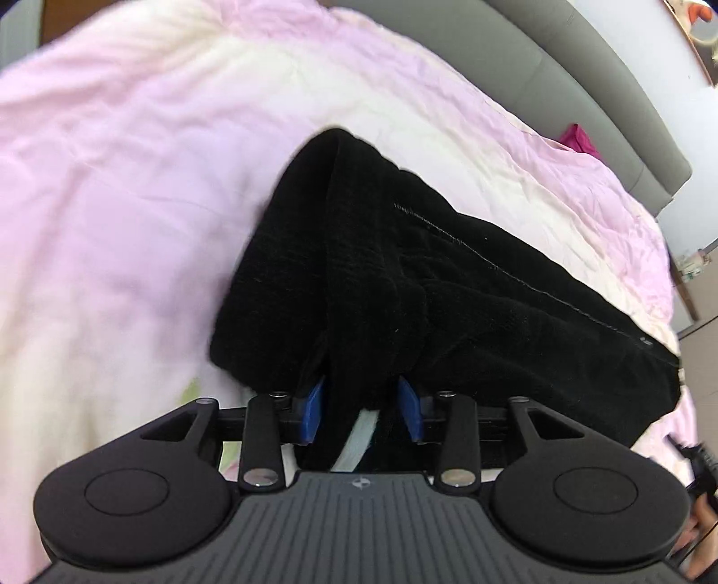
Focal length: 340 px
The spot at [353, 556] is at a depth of 4.0 cm.
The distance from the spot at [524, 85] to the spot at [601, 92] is 35.4 cm.
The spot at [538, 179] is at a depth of 59.1 cm.
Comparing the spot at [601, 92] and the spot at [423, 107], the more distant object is the spot at [601, 92].
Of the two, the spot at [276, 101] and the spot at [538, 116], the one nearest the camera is the spot at [276, 101].
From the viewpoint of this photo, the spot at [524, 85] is 79.9 cm away.
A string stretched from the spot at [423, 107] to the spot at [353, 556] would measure 61.0 cm.
